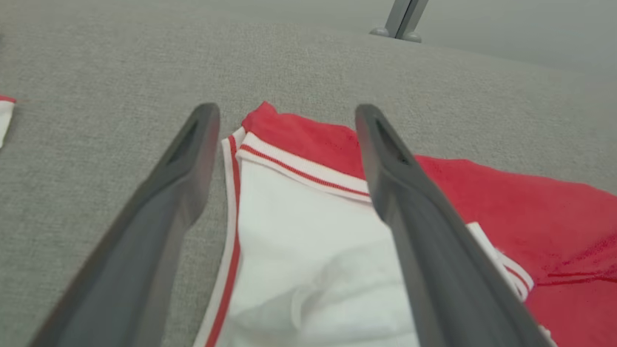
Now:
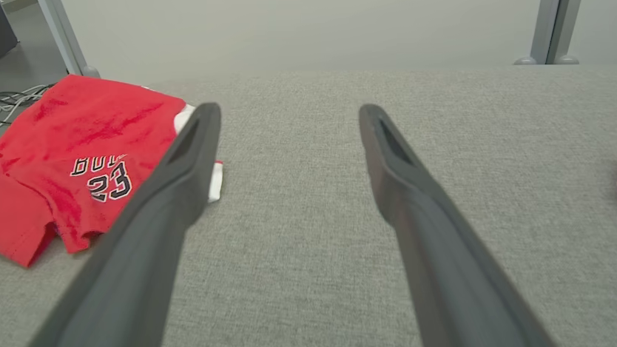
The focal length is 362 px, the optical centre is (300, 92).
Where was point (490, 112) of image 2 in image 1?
[338, 78]
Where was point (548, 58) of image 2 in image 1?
[398, 32]
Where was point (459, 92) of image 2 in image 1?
[314, 53]
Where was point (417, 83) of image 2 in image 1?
[276, 36]
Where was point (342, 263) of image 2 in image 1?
hidden
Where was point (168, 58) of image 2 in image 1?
out of view
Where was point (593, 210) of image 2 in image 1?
hidden
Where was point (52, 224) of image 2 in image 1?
out of view
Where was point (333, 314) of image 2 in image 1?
hidden
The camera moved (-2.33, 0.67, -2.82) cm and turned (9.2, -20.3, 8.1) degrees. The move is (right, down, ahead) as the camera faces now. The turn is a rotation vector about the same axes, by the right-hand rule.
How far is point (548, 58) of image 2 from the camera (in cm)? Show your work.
Match in image 1: (398, 32)
Lens distortion: small
Corrected for the turn = (398, 32) rotated by (-9.2, 20.3, -8.1) degrees = (546, 60)
Parallax in x = 546 - 548 = -2 px, too small to triangulate
Estimated depth ≈ 68.2 cm
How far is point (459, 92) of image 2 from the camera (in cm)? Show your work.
Match in image 1: (314, 53)
Lens distortion: small
Corrected for the turn = (314, 53) rotated by (-9.2, 20.3, -8.1) degrees = (447, 100)
Parallax in x = 447 - 459 = -12 px
Pixels from centre = 447 - 300 = 147 px
Depth = (focal length · move right - pixels from centre · move ahead) / parallax = (362 · (-2.33) - 147 · (-2.82)) / (-12) = (-843.46 - (-414.54)) / (-12) = -428.92 / (-12) = 35.7 cm
